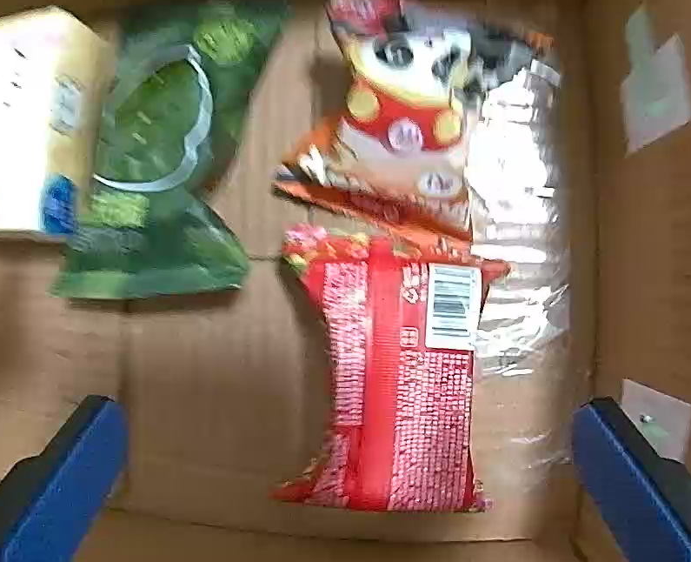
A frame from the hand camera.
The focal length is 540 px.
Input: Based on this photo, what's the distance between point (612, 561) and point (395, 81) (cm)? Round it. Leave out the unit.
Output: 20
Input: In this picture, how far from the camera is point (199, 432) (cm)? Round it. Leave out the unit.
Output: 20
Input: the depth at point (395, 81) (cm)? Round it. Leave out the unit.
Output: 19
Input: which one closer to camera, point (685, 536) or point (392, 79)?
Output: point (685, 536)
Input: How far back from the lens is point (612, 561) (cm)? Round it. Leave out the unit.
Output: 17
Input: How far is point (193, 486) from where the picture was taken (cm)? Round it. Leave out the unit.
Output: 20
Input: Estimate the true distance between point (392, 79) and point (193, 486). Answer in cm. Round it. Leave out the unit.
Output: 18
Input: Report the depth value at point (238, 18). Answer in cm. Round it. Leave out the unit.
Output: 20
